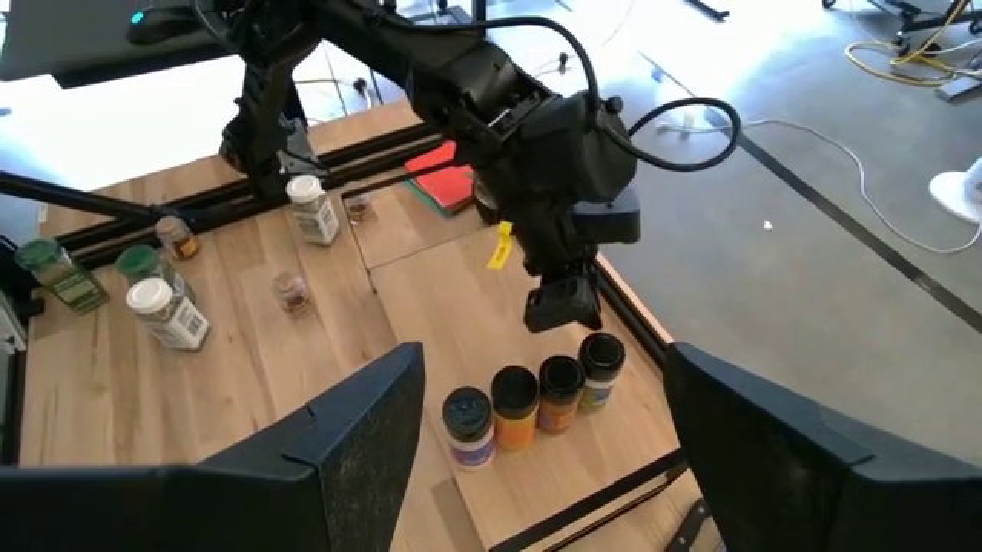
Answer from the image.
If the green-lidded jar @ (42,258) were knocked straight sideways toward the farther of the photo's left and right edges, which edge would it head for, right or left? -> right
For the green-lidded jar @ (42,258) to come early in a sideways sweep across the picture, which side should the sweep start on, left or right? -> left
